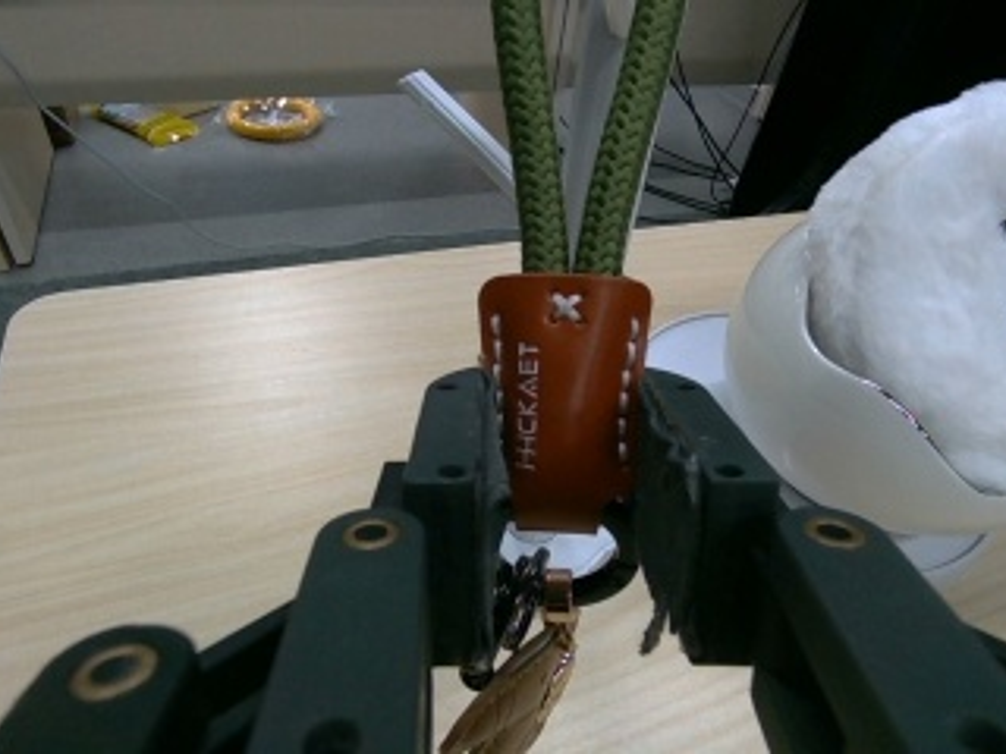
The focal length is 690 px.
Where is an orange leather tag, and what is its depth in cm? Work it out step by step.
Pixel: (564, 322)
Edge pixels: (564, 274), (564, 529)
Size in the image = 529 - 274 = 255 px
Real size ~ 3.8 cm
Distance = focal length * real size / size in the image = 690 * 3.8 / 255 = 10.3 cm
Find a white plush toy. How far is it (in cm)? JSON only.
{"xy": [988, 224], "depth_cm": 22.0}
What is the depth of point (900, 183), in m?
0.215
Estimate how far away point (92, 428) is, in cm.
28.4
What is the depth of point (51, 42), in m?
1.194
